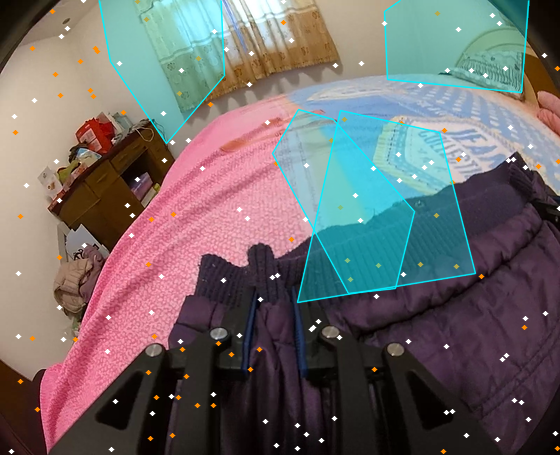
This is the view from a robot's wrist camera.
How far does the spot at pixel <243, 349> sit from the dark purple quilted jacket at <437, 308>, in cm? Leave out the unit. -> 12.2
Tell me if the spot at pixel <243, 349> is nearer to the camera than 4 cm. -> no
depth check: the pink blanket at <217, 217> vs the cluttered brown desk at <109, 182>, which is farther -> cluttered brown desk
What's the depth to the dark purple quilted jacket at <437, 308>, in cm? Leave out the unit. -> 10.3
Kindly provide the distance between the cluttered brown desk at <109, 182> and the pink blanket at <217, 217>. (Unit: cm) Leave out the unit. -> 124.8
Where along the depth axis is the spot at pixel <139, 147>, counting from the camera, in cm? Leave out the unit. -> 136.8
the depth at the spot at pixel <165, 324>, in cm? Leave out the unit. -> 18.6
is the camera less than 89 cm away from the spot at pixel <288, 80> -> no
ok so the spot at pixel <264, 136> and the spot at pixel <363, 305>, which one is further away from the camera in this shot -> spot at pixel <264, 136>
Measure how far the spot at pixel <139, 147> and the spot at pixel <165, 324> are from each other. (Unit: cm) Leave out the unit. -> 172.6
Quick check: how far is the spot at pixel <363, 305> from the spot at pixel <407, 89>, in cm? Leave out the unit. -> 83.8
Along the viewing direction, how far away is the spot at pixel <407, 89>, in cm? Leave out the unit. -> 52.5
